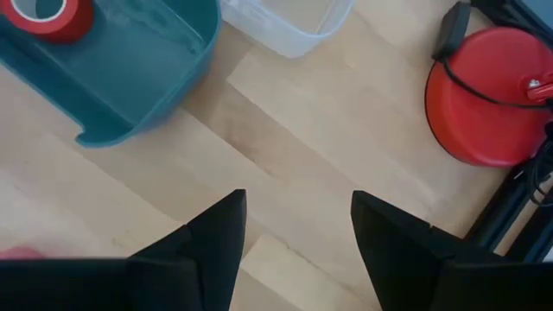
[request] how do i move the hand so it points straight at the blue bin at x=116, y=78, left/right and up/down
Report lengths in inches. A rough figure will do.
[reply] left by 6 inches, up by 1 inch
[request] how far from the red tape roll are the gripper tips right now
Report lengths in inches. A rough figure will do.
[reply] 10 inches
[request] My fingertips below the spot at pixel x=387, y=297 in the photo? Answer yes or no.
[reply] no
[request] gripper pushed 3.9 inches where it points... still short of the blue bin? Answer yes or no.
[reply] yes
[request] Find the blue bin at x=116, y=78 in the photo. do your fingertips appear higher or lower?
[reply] lower
